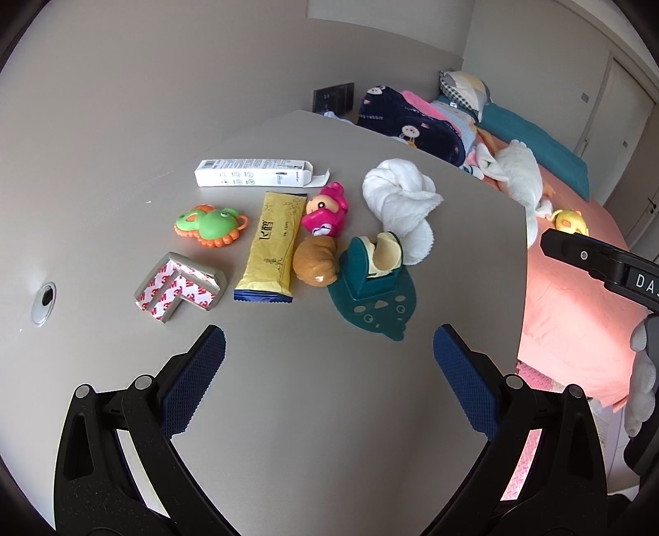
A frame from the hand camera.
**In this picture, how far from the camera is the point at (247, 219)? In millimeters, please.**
roughly 242mm

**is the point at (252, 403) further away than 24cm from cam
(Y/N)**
N

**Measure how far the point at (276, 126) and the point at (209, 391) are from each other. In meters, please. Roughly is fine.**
roughly 0.43m

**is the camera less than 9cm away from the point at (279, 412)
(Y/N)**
N

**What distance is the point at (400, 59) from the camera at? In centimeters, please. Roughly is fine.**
roughly 71cm

